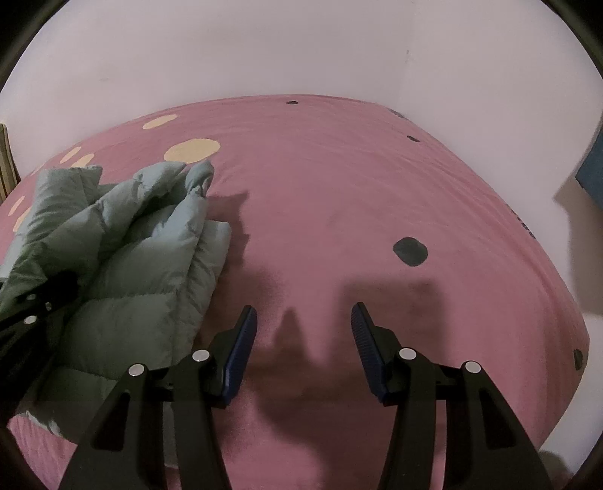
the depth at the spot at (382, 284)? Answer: 0.201 m.
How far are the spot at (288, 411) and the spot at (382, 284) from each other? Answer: They're about 0.133 m apart.
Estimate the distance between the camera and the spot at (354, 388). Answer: That's 0.136 m.
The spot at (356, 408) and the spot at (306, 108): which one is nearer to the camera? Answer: Closer: the spot at (356, 408)
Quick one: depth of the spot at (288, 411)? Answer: 0.122 m or so.
